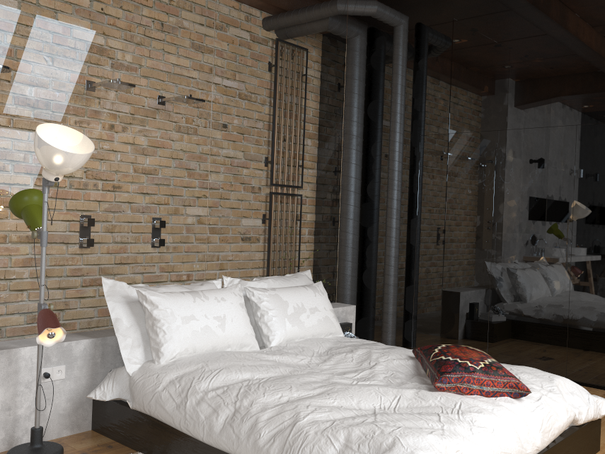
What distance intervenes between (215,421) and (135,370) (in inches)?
28.0

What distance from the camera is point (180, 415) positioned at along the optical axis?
113 inches

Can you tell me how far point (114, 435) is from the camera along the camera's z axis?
3.26 meters

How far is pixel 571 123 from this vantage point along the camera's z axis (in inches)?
191

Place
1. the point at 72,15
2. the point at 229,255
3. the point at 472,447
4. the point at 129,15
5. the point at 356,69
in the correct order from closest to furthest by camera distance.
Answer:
the point at 472,447
the point at 72,15
the point at 129,15
the point at 229,255
the point at 356,69

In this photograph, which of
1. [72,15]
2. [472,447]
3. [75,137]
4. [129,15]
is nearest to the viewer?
[472,447]

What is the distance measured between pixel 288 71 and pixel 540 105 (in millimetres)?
2061

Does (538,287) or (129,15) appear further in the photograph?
(538,287)

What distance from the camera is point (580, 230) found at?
480cm

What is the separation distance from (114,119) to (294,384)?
1.87 metres

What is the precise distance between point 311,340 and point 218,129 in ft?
5.06

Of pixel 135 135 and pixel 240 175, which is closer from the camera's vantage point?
pixel 135 135

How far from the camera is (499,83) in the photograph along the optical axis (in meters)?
5.27

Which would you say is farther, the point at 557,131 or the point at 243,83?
the point at 557,131

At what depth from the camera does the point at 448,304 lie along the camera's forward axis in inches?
219

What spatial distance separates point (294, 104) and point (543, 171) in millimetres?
2073

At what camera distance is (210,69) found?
418 cm

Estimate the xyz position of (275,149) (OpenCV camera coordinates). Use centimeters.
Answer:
(-20, -58, 467)

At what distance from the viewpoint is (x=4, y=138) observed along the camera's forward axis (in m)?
3.22

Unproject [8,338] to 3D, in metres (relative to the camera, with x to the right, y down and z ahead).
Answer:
(-1.51, 0.57, 3.27)

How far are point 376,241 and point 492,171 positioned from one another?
1346 millimetres

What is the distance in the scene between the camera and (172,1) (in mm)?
3942

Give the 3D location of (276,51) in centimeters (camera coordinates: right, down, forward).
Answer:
(-19, -130, 463)
